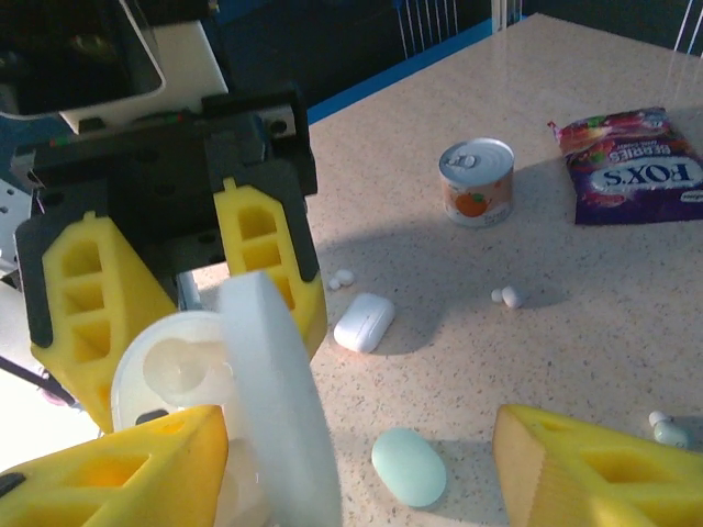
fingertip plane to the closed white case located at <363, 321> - 264 mm
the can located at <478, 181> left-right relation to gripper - Right
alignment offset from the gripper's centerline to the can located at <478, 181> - Right: 119 mm, down: 37 mm
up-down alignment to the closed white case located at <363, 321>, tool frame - Down: 146 mm
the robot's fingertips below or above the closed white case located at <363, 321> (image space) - Below
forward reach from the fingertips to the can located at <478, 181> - 344 mm
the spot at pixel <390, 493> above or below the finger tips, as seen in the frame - Below
